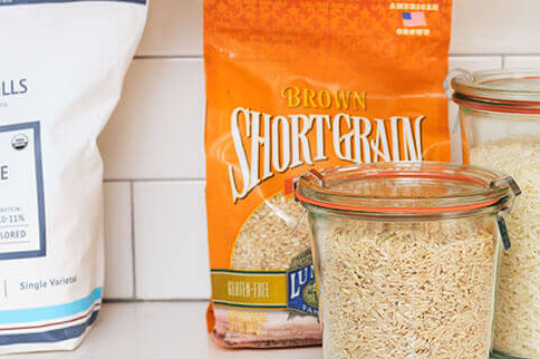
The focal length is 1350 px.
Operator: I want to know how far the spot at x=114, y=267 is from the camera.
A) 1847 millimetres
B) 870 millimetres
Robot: B)
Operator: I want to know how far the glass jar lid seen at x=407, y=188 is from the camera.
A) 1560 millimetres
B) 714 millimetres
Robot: B)
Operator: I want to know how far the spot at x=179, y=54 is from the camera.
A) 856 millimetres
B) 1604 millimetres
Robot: A)
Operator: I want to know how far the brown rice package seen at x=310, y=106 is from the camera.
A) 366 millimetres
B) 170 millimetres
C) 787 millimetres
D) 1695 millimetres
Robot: C)
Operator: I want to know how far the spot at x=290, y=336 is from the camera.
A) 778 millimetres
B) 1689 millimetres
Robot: A)
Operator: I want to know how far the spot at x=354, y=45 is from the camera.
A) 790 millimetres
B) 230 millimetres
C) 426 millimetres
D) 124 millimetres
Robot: A)
